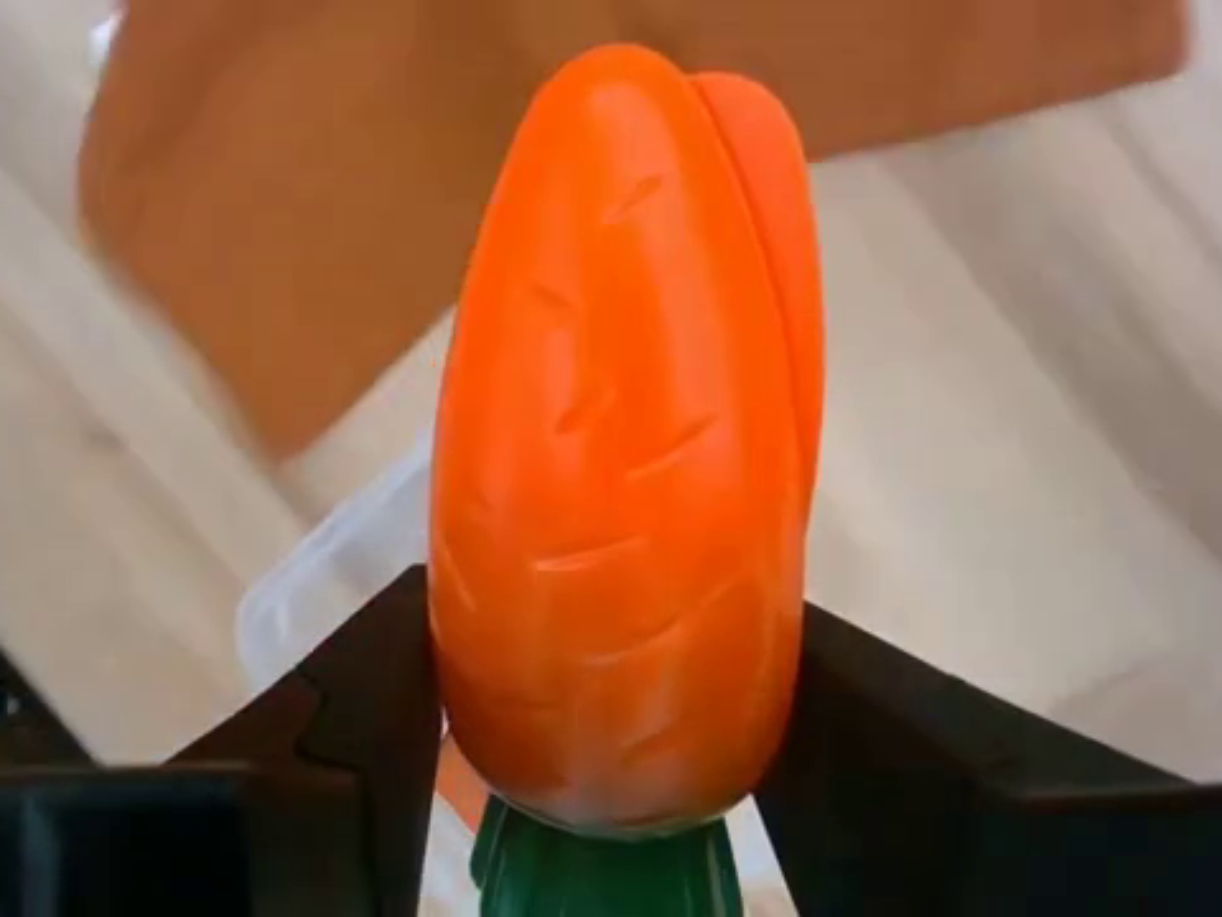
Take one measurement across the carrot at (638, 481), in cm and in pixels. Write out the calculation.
Real span: about 3.2 cm
Edge pixels: (434, 463), (812, 498)
Span in the image = sqrt((812 - 434)^2 + (498 - 463)^2) = 380 px
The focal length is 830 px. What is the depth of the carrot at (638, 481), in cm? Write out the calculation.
Distance = focal length * real span / span in the image = 830 * 3.2 / 380 = 7.0 cm
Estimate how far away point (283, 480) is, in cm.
34.6
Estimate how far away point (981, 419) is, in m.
0.26
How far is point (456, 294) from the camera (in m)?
0.30
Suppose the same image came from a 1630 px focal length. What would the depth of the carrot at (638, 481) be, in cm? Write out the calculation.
Distance = focal length * real span / span in the image = 1630 * 3.2 / 380 = 13.7 cm
